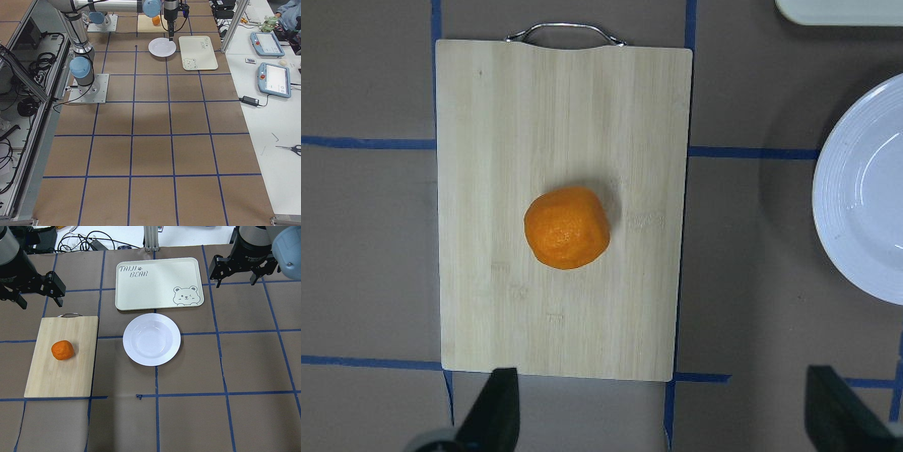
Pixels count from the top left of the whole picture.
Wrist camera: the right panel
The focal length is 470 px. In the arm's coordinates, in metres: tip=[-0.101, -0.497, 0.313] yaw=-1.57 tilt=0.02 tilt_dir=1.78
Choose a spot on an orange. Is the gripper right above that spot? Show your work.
Orange: pixel (565, 228)
Spot straight below the gripper: (643, 230)
Gap right in the picture ≈ -0.067 m
Gap up in the picture ≈ 0.014 m
Picture right, in the arm's axes = (cos(yaw), sin(yaw)) = (cos(-1.57), sin(-1.57)) = (0.001, -1.000)
Picture up, in the arm's axes = (-sin(yaw), cos(yaw)) = (1.000, 0.001)
Move = gap right · picture right + gap up · picture up = -0.067 · (0.001, -1.000) + 0.014 · (1.000, 0.001) = (0.014, 0.067) m
Goal = tip + move = (-0.101, -0.497) + (0.014, 0.067) = (-0.087, -0.430) m
Length of the move = √(0.014² + 0.067²) = 0.068 m
Lined up (within 0.02 m)? 0.068 ≥ 0.02, so no
